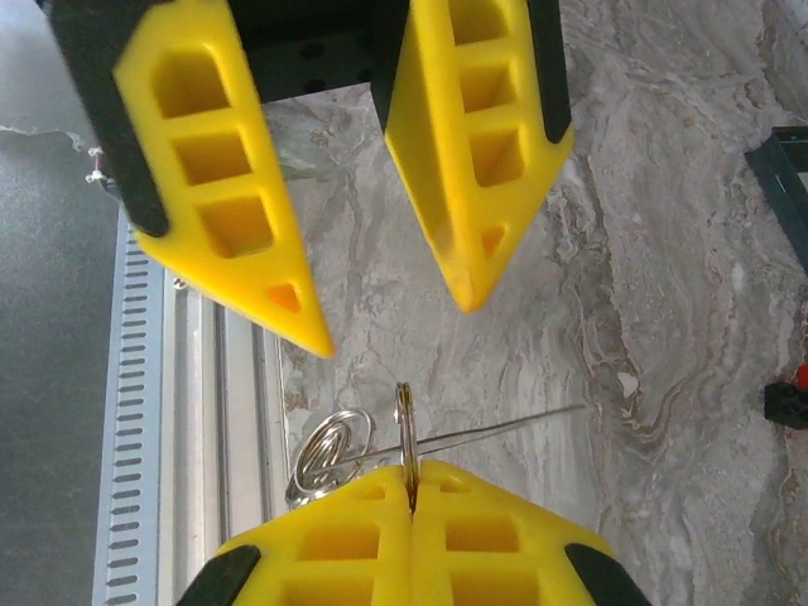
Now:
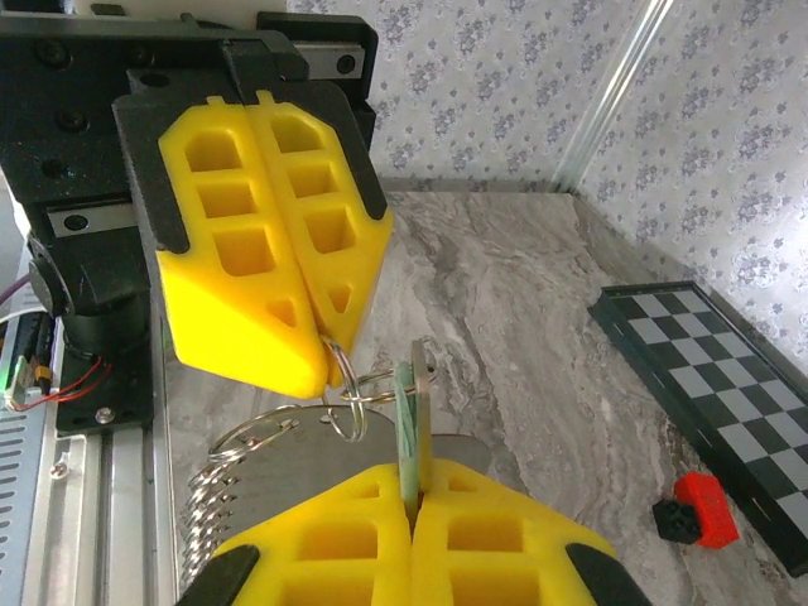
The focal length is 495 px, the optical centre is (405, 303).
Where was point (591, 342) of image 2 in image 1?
[739, 196]
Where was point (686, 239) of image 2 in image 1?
out of view
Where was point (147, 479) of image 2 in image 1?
hidden
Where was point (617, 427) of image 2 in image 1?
[747, 298]
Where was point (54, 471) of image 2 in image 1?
[176, 282]
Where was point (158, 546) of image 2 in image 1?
[265, 357]
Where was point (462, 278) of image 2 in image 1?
[593, 106]
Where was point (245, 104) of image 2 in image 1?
moved
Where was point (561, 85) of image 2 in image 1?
out of view
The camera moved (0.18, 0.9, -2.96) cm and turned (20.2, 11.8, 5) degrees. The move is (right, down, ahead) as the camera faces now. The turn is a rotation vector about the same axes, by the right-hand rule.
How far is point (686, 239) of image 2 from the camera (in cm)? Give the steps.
In image 1: out of view, so can't triangulate
Depth ≈ 76.3 cm
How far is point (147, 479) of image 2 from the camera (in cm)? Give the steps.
In image 1: hidden, so can't triangulate
Depth ≈ 38.7 cm
